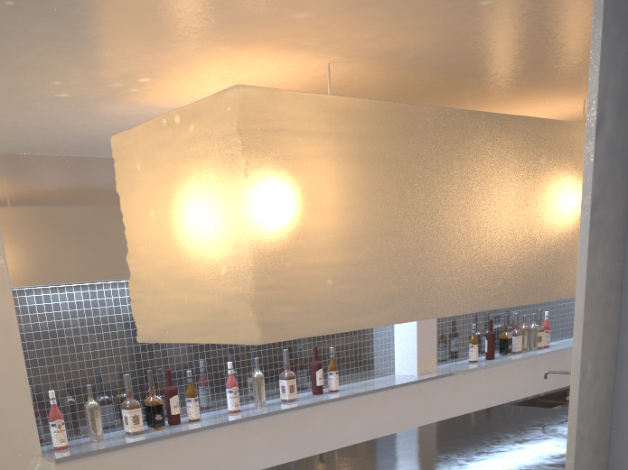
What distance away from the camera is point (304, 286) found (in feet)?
4.87

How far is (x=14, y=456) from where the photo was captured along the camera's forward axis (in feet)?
6.72

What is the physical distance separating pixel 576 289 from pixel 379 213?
89 cm

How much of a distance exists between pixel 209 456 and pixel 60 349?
22.7 inches

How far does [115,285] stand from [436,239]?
3.81ft

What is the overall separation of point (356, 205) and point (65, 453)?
116cm

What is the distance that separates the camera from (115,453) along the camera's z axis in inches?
85.6

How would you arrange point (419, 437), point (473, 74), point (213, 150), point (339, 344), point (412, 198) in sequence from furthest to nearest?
point (339, 344)
point (419, 437)
point (473, 74)
point (412, 198)
point (213, 150)

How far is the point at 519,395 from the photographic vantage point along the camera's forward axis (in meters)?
3.64

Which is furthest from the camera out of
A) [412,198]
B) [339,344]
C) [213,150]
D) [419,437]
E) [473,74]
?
[339,344]

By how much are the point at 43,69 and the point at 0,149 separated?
0.73 meters

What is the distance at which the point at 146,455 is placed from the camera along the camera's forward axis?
225 centimetres

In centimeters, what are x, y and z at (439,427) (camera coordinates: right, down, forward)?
(41, 58, 238)

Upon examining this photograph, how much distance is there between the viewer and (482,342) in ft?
12.5

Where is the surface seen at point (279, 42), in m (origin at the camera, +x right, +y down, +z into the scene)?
(-0.06, -0.29, 1.46)

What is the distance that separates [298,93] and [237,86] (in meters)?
0.13

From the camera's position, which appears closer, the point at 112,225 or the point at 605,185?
the point at 605,185

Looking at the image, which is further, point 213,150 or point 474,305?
point 474,305

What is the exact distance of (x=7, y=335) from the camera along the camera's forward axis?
210 centimetres

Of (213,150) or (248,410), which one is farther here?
(248,410)

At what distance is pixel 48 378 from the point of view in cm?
228

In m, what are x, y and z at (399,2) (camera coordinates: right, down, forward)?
(0.12, -0.31, 1.33)

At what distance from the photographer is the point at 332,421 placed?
280 cm
